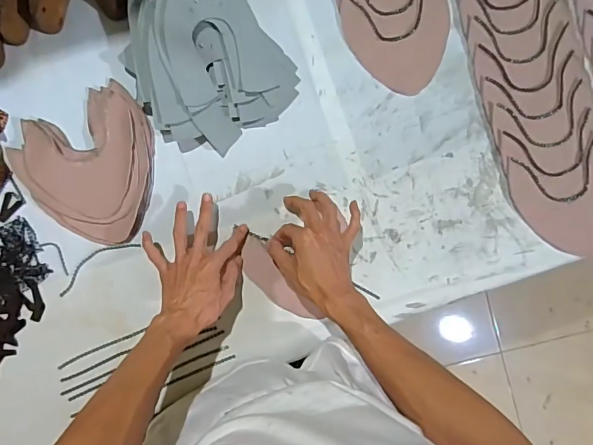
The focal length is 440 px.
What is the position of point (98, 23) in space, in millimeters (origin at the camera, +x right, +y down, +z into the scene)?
(-300, -298, 642)

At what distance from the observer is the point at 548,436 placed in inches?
56.95

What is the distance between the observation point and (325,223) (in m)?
0.573

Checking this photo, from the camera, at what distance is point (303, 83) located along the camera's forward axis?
67.0cm

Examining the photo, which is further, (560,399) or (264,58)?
(560,399)

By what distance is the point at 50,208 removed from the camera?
0.606m

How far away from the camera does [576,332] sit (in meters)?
1.524

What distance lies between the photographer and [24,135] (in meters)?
0.604

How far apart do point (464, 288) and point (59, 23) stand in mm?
716

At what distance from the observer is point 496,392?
4.730 feet

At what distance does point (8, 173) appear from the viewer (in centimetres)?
60.5

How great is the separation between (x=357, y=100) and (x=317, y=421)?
0.472m

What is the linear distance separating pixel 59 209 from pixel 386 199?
47.9 cm

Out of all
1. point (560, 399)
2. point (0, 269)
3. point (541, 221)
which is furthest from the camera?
point (560, 399)

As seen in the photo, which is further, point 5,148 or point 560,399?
point 560,399

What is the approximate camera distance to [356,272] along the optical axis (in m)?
0.657

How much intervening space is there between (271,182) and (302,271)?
6.48 inches

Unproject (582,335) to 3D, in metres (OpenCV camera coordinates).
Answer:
(0.930, 0.372, 1.526)

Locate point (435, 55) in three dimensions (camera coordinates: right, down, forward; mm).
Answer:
(208, -255, 697)

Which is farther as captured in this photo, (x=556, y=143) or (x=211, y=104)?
(x=556, y=143)

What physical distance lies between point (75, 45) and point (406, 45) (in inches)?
19.58

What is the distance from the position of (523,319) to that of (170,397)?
127.1 centimetres

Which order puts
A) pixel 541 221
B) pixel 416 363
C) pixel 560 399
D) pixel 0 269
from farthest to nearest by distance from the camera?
pixel 560 399 → pixel 541 221 → pixel 0 269 → pixel 416 363
